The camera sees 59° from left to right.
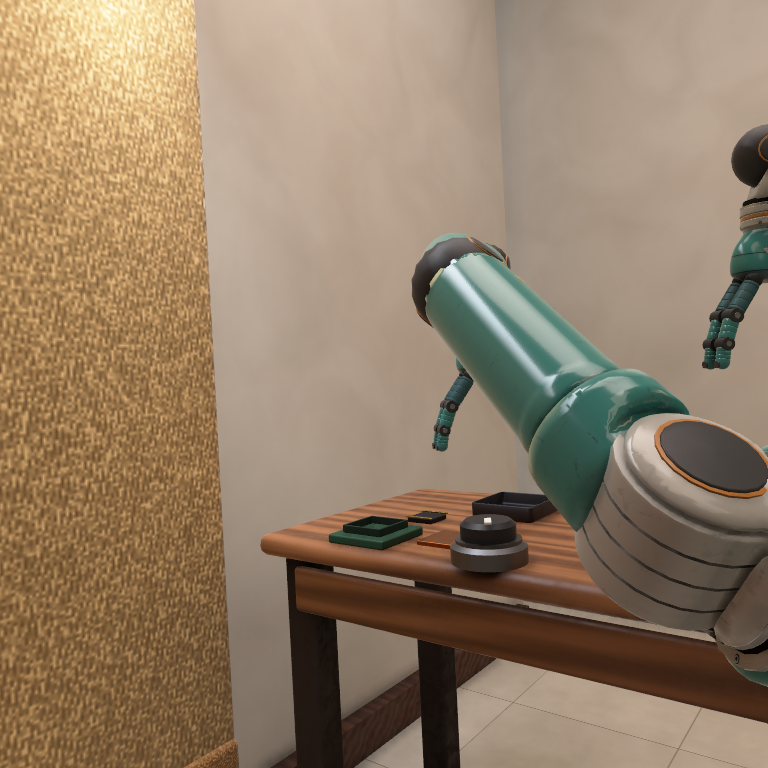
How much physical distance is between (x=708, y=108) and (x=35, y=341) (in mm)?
2498

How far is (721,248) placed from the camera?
254.1 cm

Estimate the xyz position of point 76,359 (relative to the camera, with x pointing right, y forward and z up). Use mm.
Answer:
(-508, 1121, 40)

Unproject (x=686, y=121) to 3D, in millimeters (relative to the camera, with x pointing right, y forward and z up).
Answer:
(1156, 2596, 1003)

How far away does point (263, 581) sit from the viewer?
1680 mm

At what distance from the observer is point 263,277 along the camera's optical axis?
1.710 metres

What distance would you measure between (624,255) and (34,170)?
228.3cm

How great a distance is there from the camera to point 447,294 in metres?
0.597

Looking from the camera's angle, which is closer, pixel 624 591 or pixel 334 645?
pixel 624 591

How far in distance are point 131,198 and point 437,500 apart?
2.872ft

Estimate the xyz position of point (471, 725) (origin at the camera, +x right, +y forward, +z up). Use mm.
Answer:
(263, 2040, -1026)

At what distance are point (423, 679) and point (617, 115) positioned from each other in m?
2.289

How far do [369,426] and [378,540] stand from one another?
36.40 inches

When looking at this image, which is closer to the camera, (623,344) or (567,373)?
(567,373)

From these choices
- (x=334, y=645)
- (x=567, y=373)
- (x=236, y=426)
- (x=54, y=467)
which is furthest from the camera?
(x=236, y=426)

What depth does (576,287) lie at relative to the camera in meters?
2.887

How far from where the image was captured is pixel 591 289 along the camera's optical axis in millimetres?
2848

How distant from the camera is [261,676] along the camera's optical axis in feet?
5.464

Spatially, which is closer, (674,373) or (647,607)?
(647,607)

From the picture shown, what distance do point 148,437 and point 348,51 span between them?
1.369 meters

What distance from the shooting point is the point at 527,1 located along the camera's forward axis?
296.5cm

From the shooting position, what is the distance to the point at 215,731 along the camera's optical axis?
1.320 m

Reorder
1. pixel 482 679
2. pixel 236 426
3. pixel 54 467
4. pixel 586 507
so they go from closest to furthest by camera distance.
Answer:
pixel 586 507 < pixel 54 467 < pixel 236 426 < pixel 482 679
